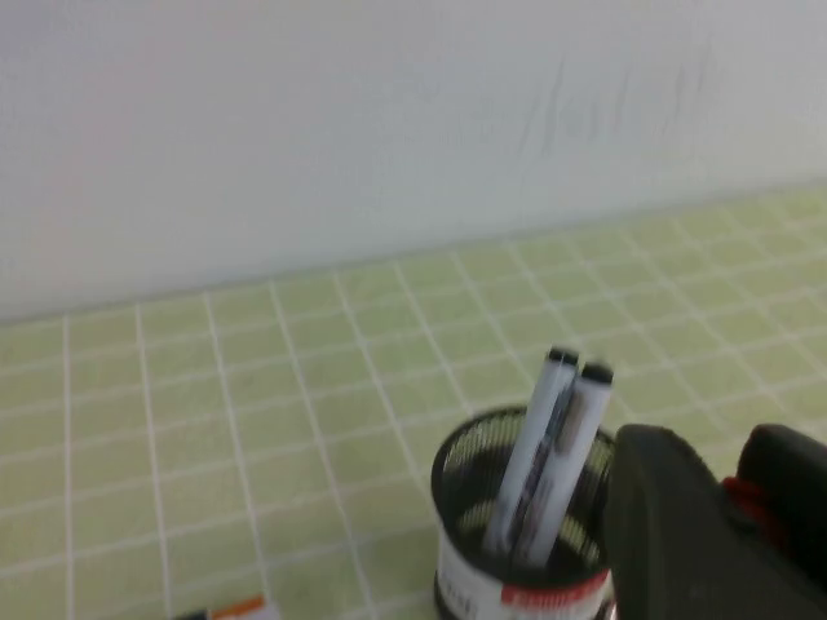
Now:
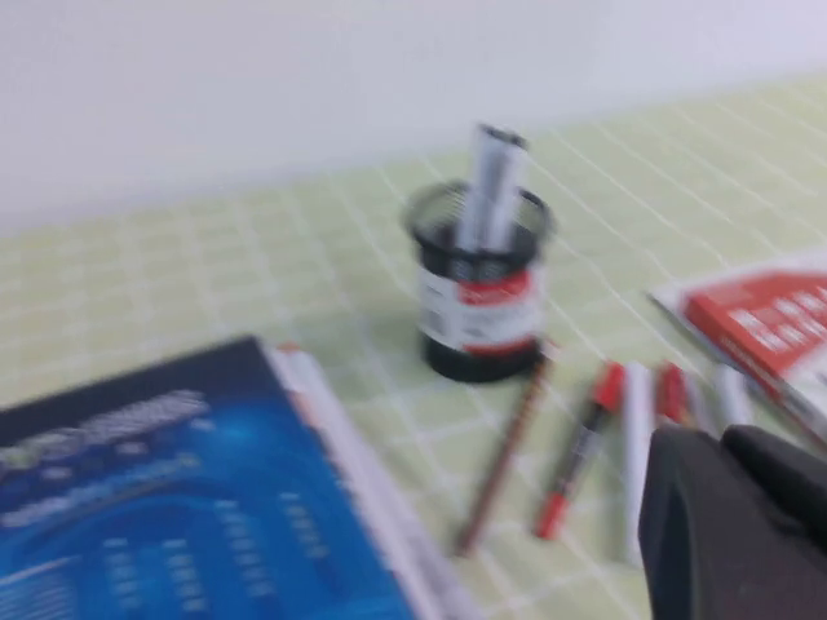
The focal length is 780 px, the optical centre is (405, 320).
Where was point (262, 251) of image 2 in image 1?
[235, 395]
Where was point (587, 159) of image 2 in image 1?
[658, 267]
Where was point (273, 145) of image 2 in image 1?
[259, 225]
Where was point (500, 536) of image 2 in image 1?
out of view
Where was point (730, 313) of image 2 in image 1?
out of view
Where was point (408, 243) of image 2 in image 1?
[426, 397]
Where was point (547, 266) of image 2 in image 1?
hidden
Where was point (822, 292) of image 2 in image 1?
out of view
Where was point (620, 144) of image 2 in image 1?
[701, 244]
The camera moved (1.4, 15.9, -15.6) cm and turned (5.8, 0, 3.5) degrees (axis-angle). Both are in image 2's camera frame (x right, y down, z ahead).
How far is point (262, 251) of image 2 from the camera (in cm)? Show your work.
In image 1: (235, 395)
Lens distortion: small
Without the rotation = (235, 395) rotated by (-5.8, 0, -3.5) degrees = (240, 486)
Shift in y = 486 - 251 = 235 px
Pixels from centre = 486 - 320 = 166 px
Depth = (focal length * move down - pixels from centre * move ahead) / shift = (780 * 15.9 - 166 * (-15.6)) / 235 = (12402 - (-2589.6)) / 235 = 14991.6 / 235 = 63.8 cm
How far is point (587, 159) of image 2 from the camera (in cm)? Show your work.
In image 1: (658, 267)
Lens distortion: small
Without the rotation = (658, 267) rotated by (-5.8, 0, -3.5) degrees = (656, 331)
Shift in y = 331 - 159 = 172 px
Pixels from centre = 331 - 320 = 11 px
Depth = (focal length * move down - pixels from centre * move ahead) / shift = (780 * 15.9 - 11 * (-15.6)) / 172 = (12402 - (-171.6)) / 172 = 12573.6 / 172 = 73.1 cm
